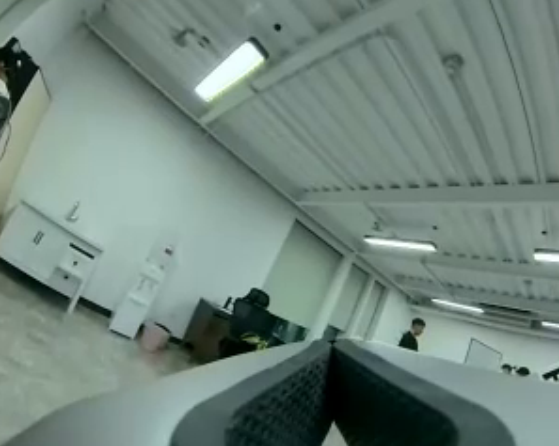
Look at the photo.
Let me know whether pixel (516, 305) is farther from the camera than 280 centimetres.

Yes

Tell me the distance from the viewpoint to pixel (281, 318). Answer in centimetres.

502 centimetres

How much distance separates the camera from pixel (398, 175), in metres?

3.01 metres

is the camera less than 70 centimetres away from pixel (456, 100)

No

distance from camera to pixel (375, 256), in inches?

211 inches

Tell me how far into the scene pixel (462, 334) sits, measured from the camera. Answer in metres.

4.82 metres

